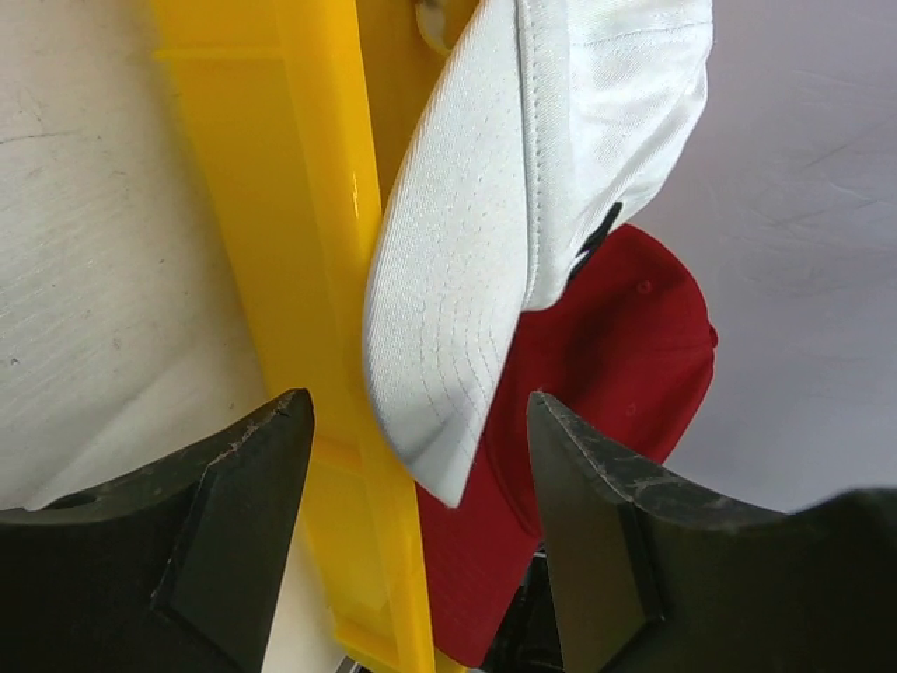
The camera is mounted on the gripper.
| the red cap @ (621, 349) lateral offset from the fingertips | right by 94 mm |
| remaining end effector advance to the red cap @ (621, 349) | 86 mm |
